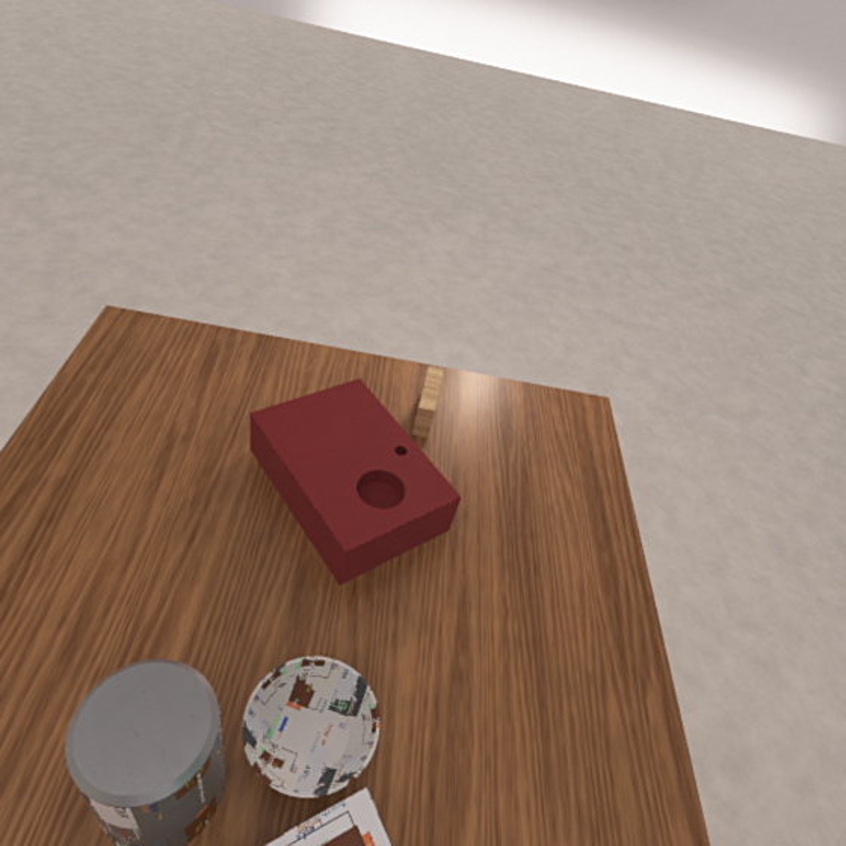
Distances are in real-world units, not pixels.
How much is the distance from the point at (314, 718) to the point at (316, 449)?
217mm
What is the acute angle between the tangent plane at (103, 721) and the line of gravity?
90°
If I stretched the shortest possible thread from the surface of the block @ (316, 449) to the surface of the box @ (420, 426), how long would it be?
38mm
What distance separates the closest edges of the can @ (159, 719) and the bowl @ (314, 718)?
13mm
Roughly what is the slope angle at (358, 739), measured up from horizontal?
50°
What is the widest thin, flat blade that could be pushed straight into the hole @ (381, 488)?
42mm
